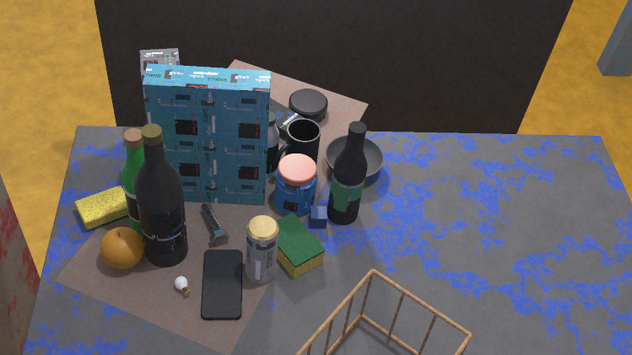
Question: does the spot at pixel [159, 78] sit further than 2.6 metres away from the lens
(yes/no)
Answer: No

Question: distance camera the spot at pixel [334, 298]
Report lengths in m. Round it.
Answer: 1.2 metres

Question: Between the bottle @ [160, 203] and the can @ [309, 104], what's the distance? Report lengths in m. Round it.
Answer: 0.5 metres

